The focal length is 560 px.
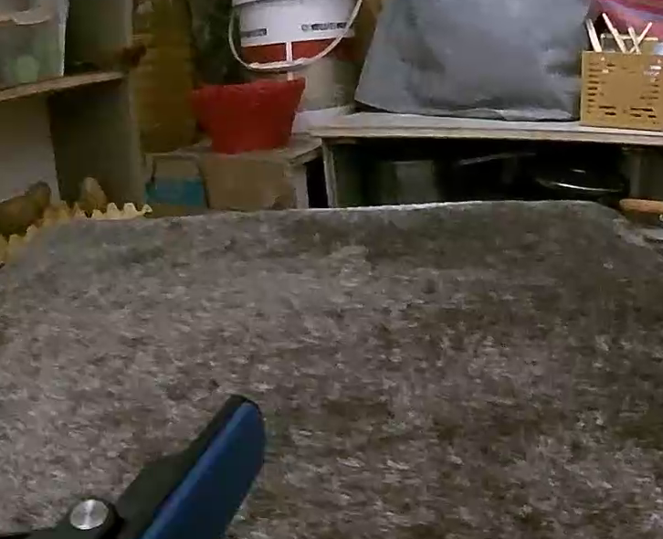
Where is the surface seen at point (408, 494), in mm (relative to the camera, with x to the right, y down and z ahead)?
(31, 103, 243)

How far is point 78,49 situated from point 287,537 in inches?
41.90

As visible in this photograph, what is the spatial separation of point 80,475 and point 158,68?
1007 mm

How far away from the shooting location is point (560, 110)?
915 millimetres

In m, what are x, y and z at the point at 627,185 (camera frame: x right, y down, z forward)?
(0.542, -0.154, 0.926)

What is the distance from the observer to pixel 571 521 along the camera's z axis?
0.679 ft

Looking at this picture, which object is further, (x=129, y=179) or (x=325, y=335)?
(x=129, y=179)

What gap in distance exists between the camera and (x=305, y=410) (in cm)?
31.8

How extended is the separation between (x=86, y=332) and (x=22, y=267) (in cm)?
23.6

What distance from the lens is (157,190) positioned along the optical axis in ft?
3.522

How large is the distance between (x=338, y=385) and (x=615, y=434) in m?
0.163

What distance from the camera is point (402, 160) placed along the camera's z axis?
3.588 feet

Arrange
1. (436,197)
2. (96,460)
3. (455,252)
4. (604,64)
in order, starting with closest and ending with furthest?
(96,460) < (455,252) < (604,64) < (436,197)

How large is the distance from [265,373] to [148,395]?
0.266 ft

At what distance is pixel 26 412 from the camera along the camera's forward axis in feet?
1.115

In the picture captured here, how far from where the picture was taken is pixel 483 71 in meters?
0.962

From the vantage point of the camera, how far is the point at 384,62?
114.3cm

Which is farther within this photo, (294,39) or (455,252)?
(294,39)

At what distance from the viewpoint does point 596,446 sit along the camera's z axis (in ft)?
0.809

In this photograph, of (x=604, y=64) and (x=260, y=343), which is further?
(x=604, y=64)

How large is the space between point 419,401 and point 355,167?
850 mm

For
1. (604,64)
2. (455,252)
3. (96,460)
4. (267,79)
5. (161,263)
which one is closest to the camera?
(96,460)

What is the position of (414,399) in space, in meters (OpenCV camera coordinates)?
(0.045, 0.074, 0.313)
